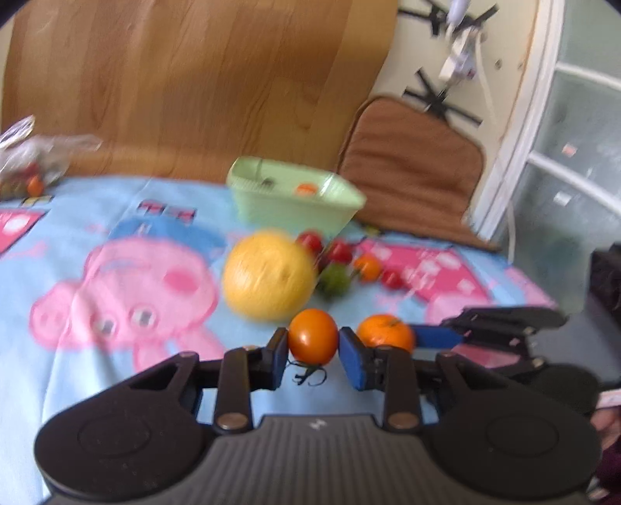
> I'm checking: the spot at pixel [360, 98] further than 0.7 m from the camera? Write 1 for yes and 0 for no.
0
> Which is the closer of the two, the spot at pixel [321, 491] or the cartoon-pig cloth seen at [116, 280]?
Looking at the spot at pixel [321, 491] and the cartoon-pig cloth seen at [116, 280], the camera sits closer to the spot at pixel [321, 491].
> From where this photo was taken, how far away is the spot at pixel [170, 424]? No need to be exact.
The estimated depth of the spot at pixel [170, 424] from the camera is 0.05 m.
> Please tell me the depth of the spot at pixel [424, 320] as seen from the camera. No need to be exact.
From where the picture was taken, the spot at pixel [424, 320] is about 0.27 m away.
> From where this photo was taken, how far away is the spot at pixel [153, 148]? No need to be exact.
The distance between the lens and the spot at pixel [153, 148] is 0.43 m.
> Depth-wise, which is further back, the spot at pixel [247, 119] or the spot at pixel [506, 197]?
Comparing the spot at pixel [506, 197] and the spot at pixel [247, 119], the more distant object is the spot at pixel [506, 197].
